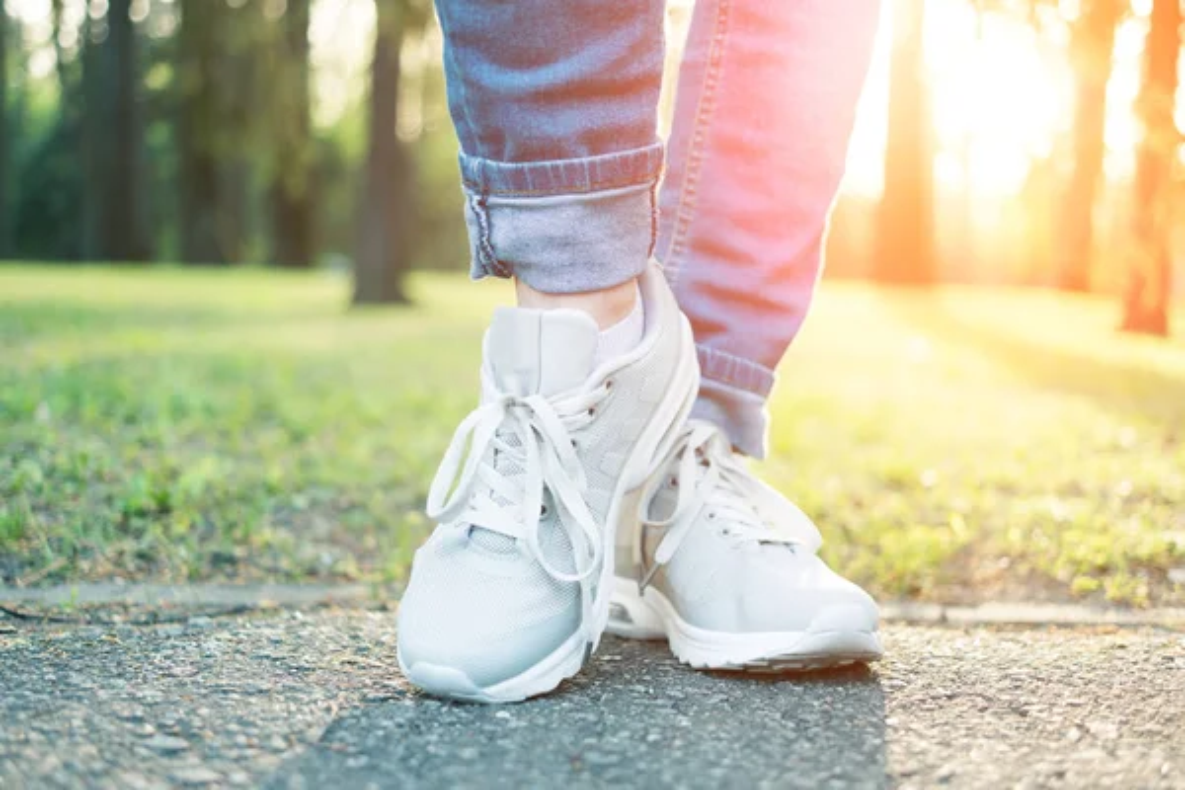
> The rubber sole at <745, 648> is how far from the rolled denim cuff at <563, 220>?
around 26.6 centimeters
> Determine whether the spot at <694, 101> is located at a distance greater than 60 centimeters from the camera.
yes
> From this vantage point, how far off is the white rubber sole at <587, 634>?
around 103.1 centimeters
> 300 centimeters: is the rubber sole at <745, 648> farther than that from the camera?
no
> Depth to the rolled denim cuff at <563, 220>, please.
around 101.9 centimeters
